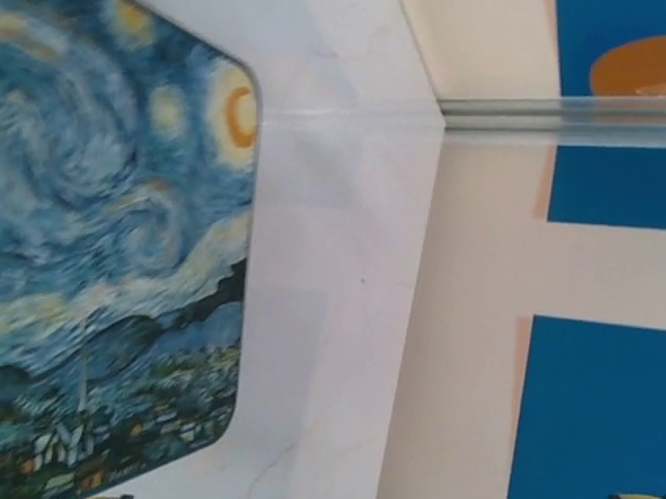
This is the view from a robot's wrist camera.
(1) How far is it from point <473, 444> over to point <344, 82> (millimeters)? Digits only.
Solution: 406
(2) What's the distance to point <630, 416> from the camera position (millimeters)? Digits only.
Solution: 606
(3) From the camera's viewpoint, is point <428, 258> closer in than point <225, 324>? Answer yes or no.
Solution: No
